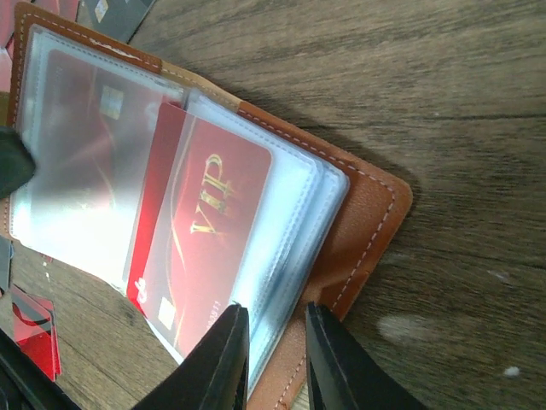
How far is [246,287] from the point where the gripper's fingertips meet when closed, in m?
0.01

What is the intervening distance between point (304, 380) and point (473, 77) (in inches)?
3.68

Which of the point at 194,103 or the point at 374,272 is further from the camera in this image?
the point at 194,103

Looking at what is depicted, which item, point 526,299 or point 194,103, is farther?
point 194,103

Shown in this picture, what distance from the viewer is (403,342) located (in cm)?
8.6

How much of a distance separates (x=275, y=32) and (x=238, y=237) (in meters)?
0.06

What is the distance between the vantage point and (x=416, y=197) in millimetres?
81

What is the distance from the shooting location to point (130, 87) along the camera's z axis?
120 millimetres

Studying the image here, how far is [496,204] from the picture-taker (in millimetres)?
71

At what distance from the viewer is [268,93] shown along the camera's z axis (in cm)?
10.6

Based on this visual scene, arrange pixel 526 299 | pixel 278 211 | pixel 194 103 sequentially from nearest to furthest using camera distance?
1. pixel 526 299
2. pixel 278 211
3. pixel 194 103

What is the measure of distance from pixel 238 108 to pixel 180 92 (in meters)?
0.03

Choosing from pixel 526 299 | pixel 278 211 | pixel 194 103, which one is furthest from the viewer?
pixel 194 103

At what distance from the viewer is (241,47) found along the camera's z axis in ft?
0.36

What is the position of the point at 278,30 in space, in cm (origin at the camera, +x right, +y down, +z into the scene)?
(0.2, -5.3, 10.1)

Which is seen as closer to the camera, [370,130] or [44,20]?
[370,130]

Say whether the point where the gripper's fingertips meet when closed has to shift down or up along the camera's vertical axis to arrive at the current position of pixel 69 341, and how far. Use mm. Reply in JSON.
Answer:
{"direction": "down", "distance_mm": 57}

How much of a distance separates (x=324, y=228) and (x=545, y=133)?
0.05 meters

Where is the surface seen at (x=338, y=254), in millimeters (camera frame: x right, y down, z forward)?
(18, 13, 89)

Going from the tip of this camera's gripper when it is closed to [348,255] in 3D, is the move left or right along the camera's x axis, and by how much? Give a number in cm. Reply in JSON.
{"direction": "right", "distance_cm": 1.9}

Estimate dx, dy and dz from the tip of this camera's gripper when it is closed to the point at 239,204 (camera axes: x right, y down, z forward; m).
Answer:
(-0.011, -0.035, 0.005)

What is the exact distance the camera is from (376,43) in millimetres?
84

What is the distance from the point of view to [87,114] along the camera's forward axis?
126 mm

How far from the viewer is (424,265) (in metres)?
0.08

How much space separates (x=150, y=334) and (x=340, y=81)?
0.14 m

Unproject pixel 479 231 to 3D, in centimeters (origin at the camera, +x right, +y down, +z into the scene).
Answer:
(4.7, 0.6, 7.4)

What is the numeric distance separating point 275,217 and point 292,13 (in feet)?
0.20
